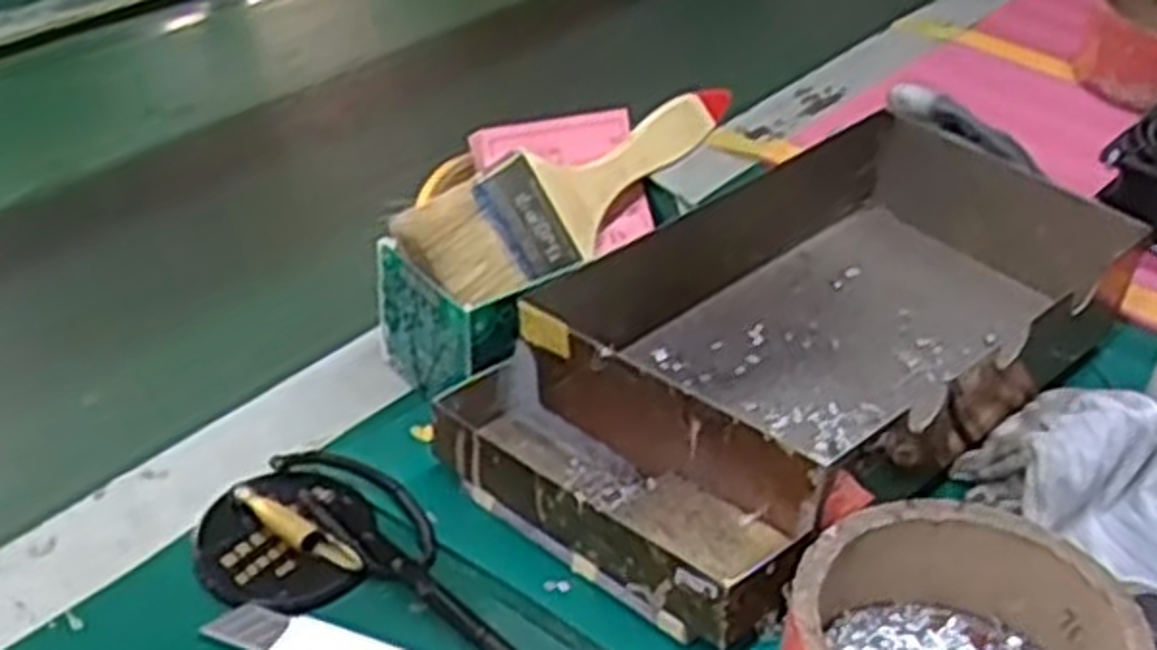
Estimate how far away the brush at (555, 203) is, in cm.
58.4
